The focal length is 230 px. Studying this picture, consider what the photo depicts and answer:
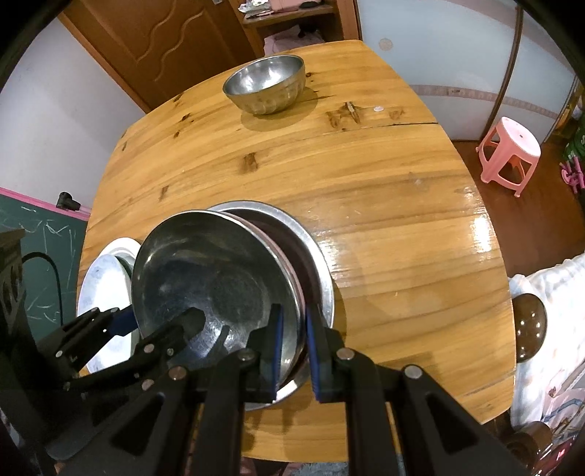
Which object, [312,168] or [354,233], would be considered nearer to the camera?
[354,233]

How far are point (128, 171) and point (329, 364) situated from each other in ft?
1.550

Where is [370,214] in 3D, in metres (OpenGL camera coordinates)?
(0.068, 0.034, -0.187)

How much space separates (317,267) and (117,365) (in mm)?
131

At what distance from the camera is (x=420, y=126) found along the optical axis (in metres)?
0.201

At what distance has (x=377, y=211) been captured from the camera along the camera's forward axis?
0.611ft

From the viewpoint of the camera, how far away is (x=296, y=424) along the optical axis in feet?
0.488

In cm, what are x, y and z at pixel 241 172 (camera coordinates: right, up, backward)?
(-6.0, 9.1, -24.0)

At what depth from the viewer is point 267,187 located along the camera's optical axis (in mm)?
223

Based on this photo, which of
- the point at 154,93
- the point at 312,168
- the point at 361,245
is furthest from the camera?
the point at 154,93

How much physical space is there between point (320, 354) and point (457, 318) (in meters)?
0.140

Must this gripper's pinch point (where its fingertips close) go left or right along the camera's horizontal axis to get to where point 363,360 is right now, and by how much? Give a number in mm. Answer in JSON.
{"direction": "right", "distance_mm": 25}

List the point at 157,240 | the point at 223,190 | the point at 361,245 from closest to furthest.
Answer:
the point at 157,240, the point at 361,245, the point at 223,190

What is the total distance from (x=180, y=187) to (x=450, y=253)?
1.040 feet

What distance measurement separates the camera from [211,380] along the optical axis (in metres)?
0.063

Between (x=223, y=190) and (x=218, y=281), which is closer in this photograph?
(x=218, y=281)

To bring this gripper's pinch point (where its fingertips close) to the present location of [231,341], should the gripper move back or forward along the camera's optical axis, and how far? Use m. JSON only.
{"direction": "forward", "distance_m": 0.021}

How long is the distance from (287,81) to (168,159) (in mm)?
223

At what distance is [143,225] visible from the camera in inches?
10.46

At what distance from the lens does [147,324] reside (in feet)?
0.434

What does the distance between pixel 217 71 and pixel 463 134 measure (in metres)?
1.458

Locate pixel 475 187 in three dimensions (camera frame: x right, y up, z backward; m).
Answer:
(0.186, 0.066, -0.165)

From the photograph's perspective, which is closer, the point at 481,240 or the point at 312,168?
the point at 481,240

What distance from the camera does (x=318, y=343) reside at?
0.086 meters

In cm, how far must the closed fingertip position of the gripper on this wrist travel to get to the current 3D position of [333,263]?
6.9

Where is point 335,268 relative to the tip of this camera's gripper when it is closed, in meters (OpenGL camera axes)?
(0.034, 0.023, -0.052)

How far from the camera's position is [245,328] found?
0.151 m
